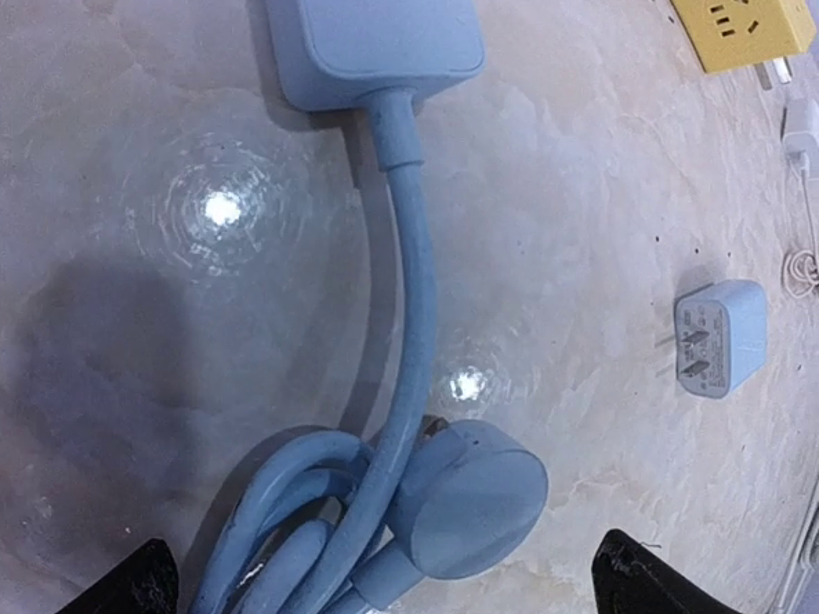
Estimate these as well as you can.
<question>Should the end effector go left or right so it's aligned with the yellow cube adapter? Return JSON.</question>
<answer>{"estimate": "right"}</answer>
<question>would 59 millimeters of forward travel leave the gripper short of the yellow cube adapter
Return JSON.</question>
<answer>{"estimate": true}</answer>
<question>From the gripper's perspective, how far above or below its aim is the yellow cube adapter (mm)? Return JSON. Count down as positive.</question>
<answer>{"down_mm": -143}</answer>
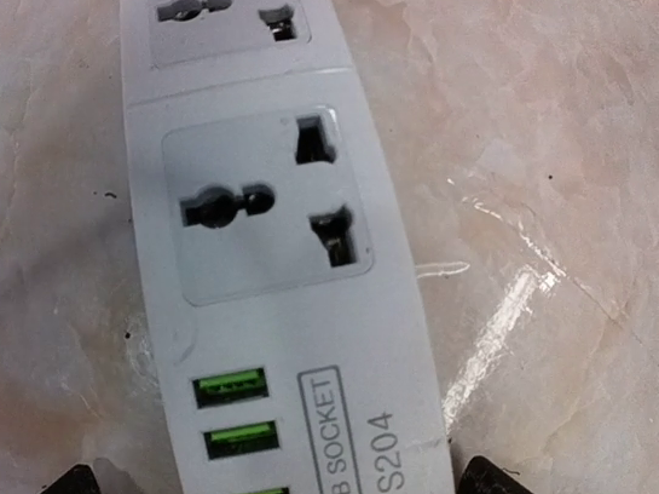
<question>From the gripper's perspective, how far above or below its aim is the white power strip (mm)? Return JSON. Count down as positive.</question>
<answer>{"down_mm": -50}</answer>
